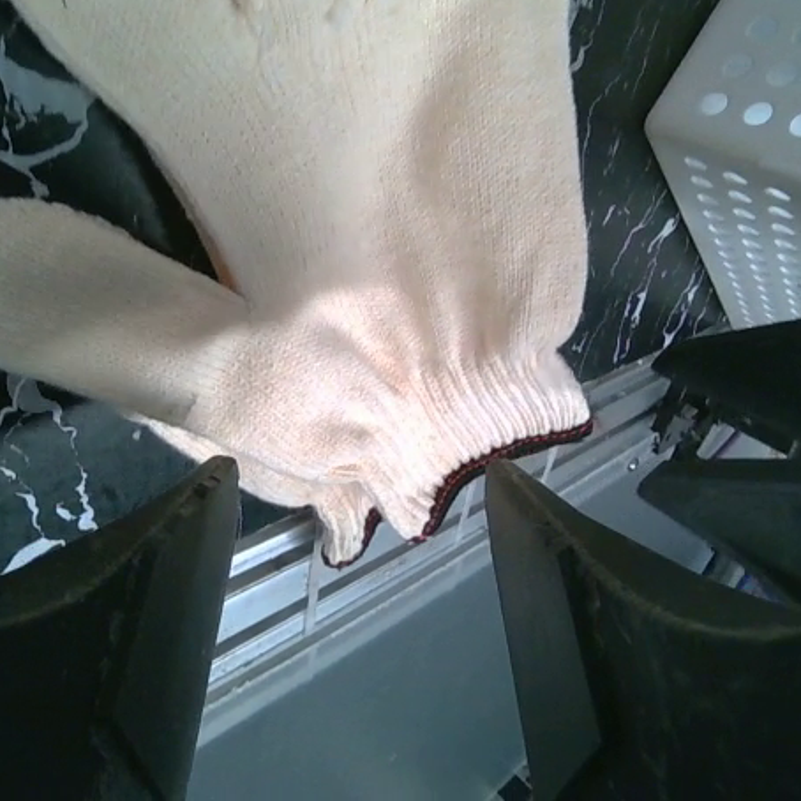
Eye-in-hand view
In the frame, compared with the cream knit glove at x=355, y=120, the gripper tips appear lower.
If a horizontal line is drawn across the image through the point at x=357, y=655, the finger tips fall above it.
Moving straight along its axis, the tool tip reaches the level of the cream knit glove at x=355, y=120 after 5.7 cm.
